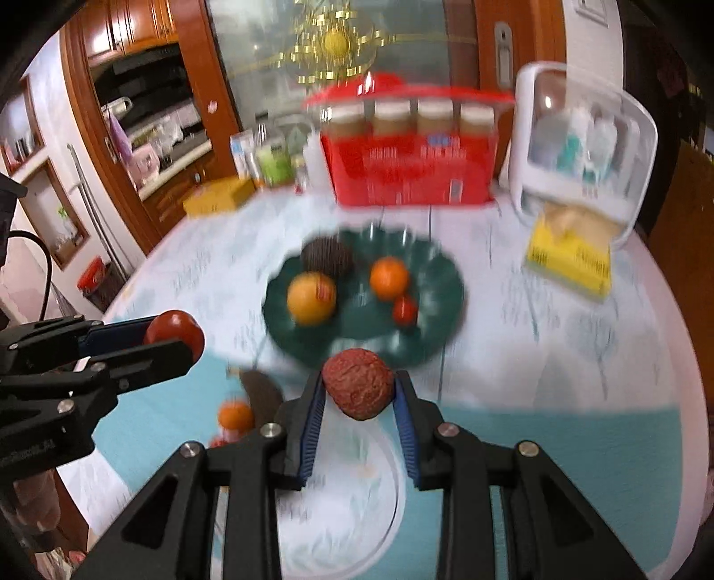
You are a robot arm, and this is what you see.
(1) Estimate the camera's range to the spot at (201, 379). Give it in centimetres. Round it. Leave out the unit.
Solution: 29
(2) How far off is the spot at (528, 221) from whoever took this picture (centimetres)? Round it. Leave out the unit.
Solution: 39
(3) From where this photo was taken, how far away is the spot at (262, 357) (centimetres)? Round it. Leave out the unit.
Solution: 30
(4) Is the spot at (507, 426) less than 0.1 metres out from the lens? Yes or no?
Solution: no
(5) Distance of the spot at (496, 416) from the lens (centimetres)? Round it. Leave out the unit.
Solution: 22
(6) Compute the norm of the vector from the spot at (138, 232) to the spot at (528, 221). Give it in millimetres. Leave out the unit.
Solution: 1504
